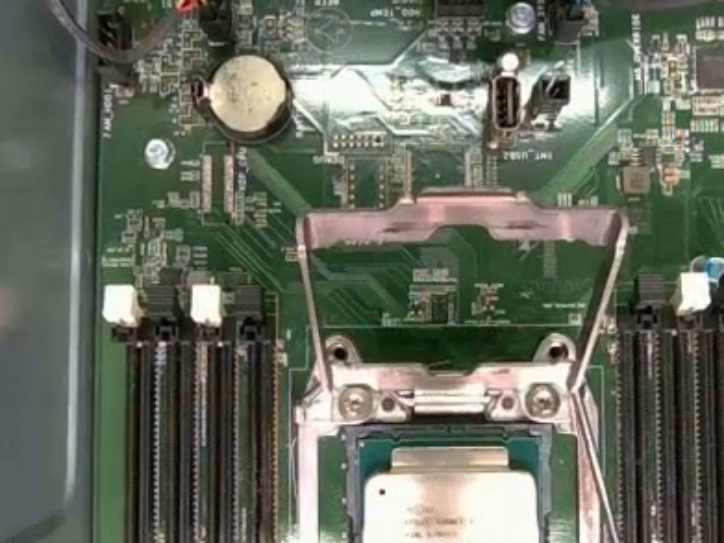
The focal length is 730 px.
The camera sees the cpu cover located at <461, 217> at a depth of 13.1 centimetres.
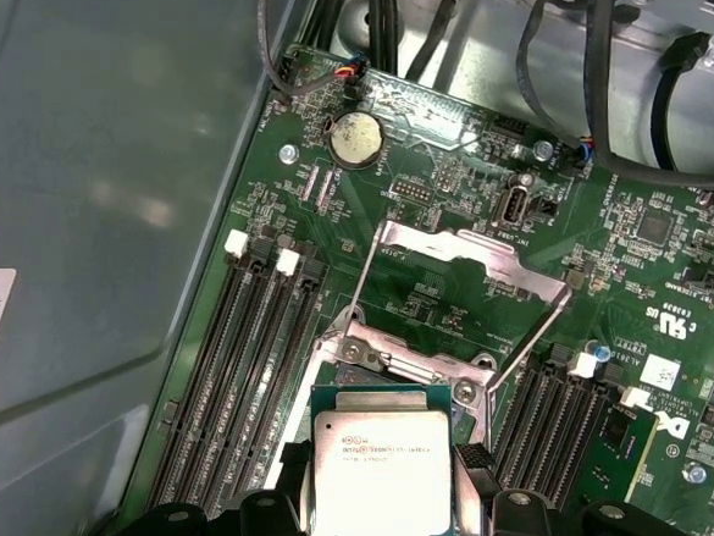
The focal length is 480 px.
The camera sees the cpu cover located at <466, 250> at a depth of 14.3 centimetres.
